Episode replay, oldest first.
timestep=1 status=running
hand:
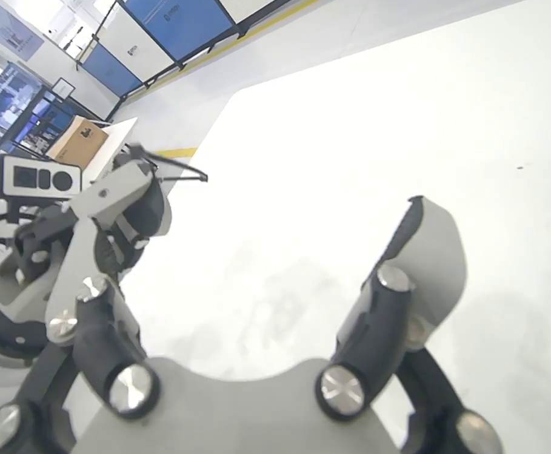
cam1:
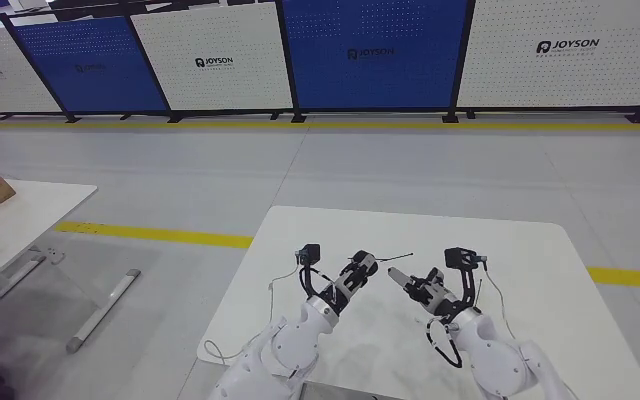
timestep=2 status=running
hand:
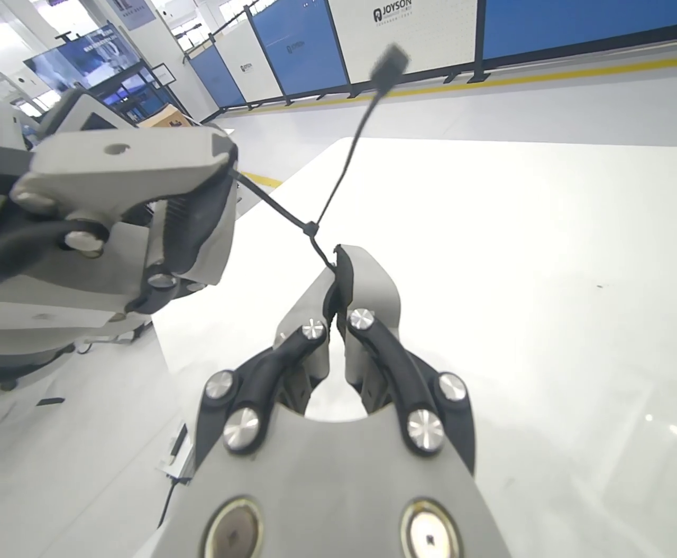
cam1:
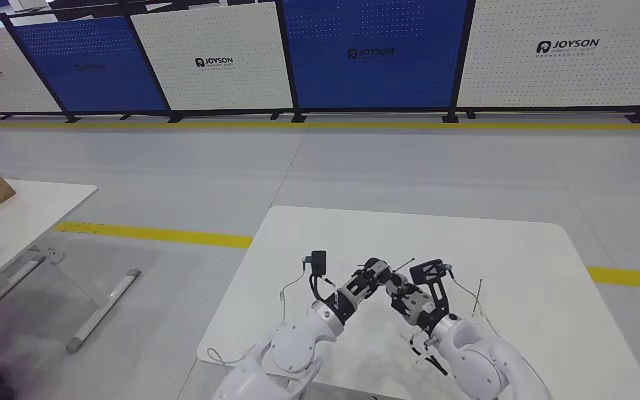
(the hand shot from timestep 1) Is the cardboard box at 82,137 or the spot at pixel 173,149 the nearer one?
the cardboard box at 82,137
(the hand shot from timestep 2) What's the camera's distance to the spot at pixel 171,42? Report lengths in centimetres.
approximately 371 centimeters
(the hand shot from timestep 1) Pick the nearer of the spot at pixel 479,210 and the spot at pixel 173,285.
the spot at pixel 479,210
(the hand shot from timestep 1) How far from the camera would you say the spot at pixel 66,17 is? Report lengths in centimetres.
approximately 378 centimeters
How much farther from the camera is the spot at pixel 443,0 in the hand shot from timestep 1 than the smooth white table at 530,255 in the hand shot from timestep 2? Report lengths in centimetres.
104 centimeters
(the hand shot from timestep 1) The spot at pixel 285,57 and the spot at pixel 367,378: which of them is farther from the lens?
the spot at pixel 285,57
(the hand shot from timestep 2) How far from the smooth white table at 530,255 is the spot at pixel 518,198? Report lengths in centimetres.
approximately 10 centimeters
